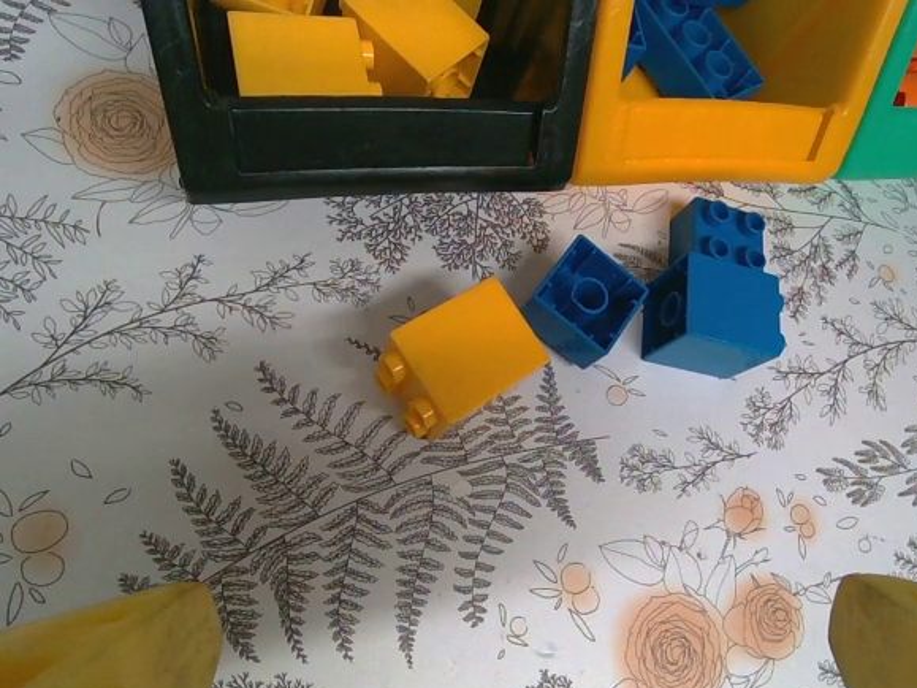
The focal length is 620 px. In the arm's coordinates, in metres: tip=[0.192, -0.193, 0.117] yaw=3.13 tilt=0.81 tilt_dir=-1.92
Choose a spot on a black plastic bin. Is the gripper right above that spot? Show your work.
Black plastic bin: pixel (380, 133)
Spot straight below the gripper: (410, 592)
Offset right in the picture ≈ -0.020 m
Offset up in the picture ≈ 0.127 m
Picture right, in the arm's axes = (cos(yaw), sin(yaw)) = (cos(3.13), sin(3.13)) = (-1.000, 0.012)
Picture up, in the arm's axes = (-sin(yaw), cos(yaw)) = (-0.012, -1.000)
Move = offset right · picture right + offset up · picture up = -0.020 · (-1.000, 0.012) + 0.127 · (-0.012, -1.000) = (0.018, -0.127) m
Target = tip + move = (0.192, -0.193) + (0.018, -0.127) = (0.210, -0.320) m
Distance to move = √(0.018² + (-0.127)²) = 0.128 m
Lined up (within 0.02 m)? 0.128 ≥ 0.02, so no
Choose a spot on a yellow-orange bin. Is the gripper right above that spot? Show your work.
Yellow-orange bin: pixel (713, 133)
Spot straight below the gripper: (410, 592)
Offset right in the picture ≈ 0.096 m
Offset up in the picture ≈ 0.154 m
Picture right, in the arm's axes = (cos(yaw), sin(yaw)) = (cos(3.13), sin(3.13)) = (-1.000, 0.012)
Picture up, in the arm's axes = (-sin(yaw), cos(yaw)) = (-0.012, -1.000)
Move = offset right · picture right + offset up · picture up = 0.096 · (-1.000, 0.012) + 0.154 · (-0.012, -1.000) = (-0.098, -0.153) m
Target = tip + move = (0.192, -0.193) + (-0.098, -0.153) = (0.094, -0.346) m
Distance to move = √((-0.098)² + (-0.153)²) = 0.182 m
Lined up (within 0.02 m)? 0.182 ≥ 0.02, so no
